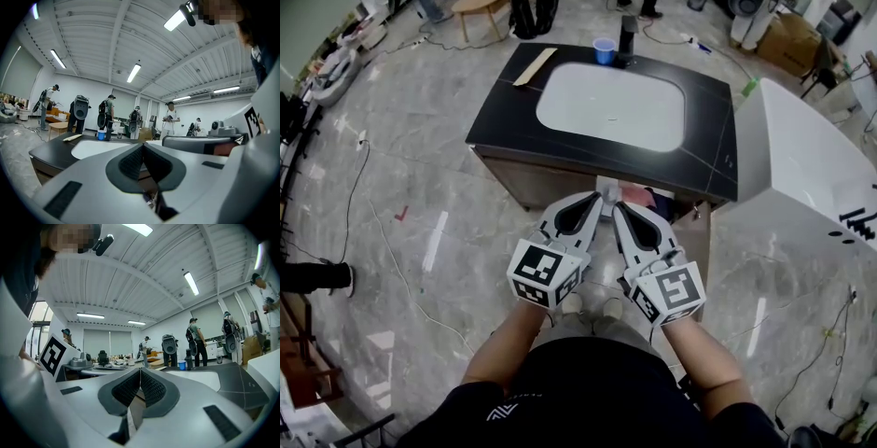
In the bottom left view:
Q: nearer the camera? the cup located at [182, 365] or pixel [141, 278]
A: The cup located at [182, 365]
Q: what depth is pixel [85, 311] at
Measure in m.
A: Roughly 2.38 m
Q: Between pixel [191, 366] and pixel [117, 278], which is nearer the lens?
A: Pixel [191, 366]
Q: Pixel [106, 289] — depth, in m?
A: Roughly 1.69 m
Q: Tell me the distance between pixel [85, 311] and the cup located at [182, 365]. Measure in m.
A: Roughly 3.71 m
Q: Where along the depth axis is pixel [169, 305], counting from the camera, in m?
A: Roughly 3.01 m
